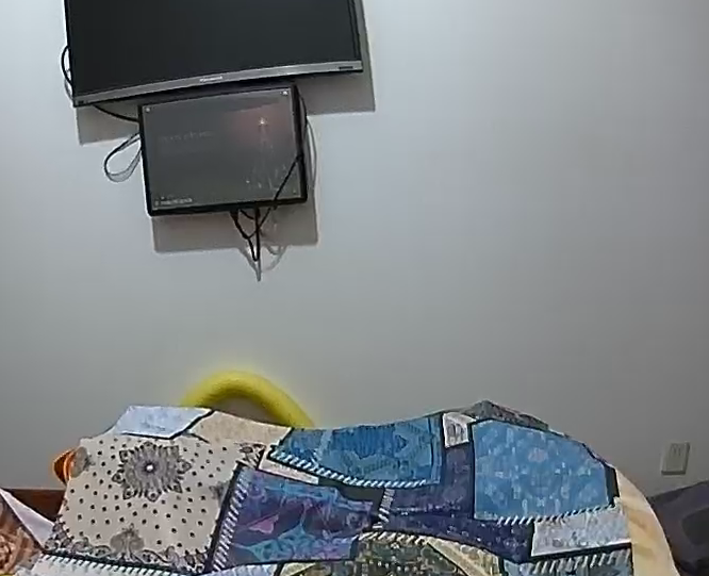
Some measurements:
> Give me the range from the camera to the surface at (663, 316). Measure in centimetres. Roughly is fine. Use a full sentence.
The surface at (663, 316) lies at roughly 167 cm from the camera.
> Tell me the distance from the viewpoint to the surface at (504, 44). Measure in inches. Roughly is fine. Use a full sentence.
From where the picture was taken, the surface at (504, 44) is about 63 in away.
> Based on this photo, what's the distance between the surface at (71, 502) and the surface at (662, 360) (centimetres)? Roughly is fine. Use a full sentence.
The actual distance between the surface at (71, 502) and the surface at (662, 360) is close to 154 cm.
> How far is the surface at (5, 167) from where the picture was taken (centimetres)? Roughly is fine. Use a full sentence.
The surface at (5, 167) appears at a camera distance of 163 cm.
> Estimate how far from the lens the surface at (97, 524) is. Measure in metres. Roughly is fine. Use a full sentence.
Relative to the camera, the surface at (97, 524) sits at a depth of 0.75 m.
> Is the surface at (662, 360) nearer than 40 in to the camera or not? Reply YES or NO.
NO.
